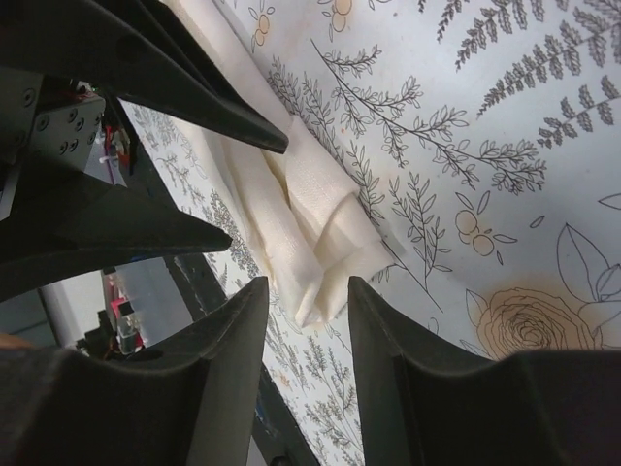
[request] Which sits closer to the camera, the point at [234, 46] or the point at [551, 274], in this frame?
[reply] the point at [551, 274]
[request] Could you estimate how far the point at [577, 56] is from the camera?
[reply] about 10.4 centimetres
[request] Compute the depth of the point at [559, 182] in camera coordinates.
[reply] about 11.6 centimetres
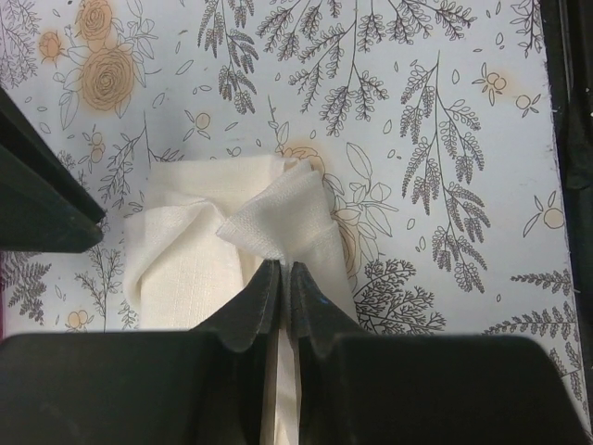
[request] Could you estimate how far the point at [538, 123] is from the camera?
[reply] about 15.5 centimetres
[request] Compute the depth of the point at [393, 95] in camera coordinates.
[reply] about 17.3 centimetres
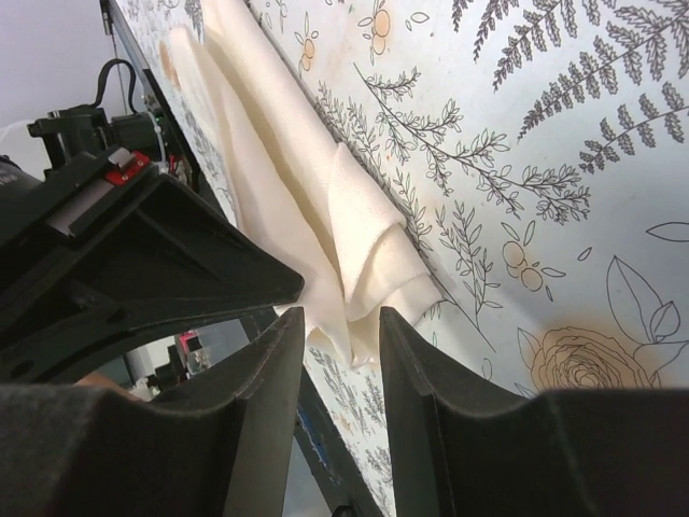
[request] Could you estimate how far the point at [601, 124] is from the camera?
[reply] about 11.1 centimetres
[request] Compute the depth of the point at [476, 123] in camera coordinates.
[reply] about 14.4 centimetres
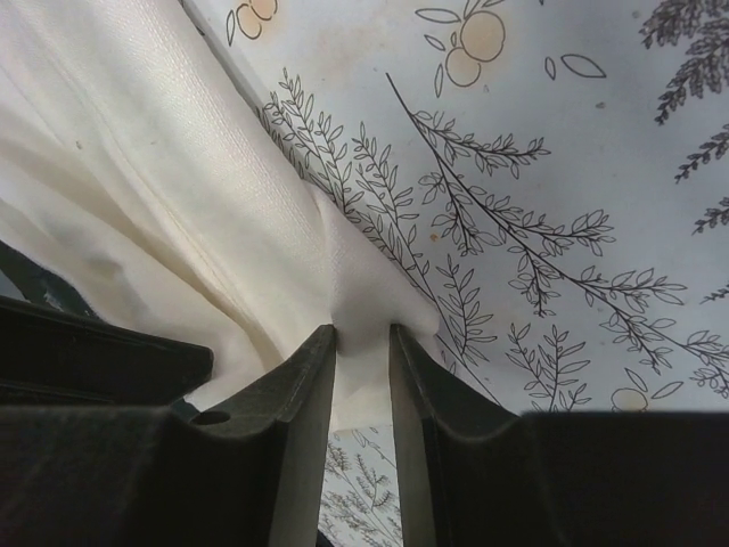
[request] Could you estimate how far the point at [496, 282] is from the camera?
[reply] about 12.8 centimetres
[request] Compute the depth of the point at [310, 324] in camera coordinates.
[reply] about 16.8 centimetres
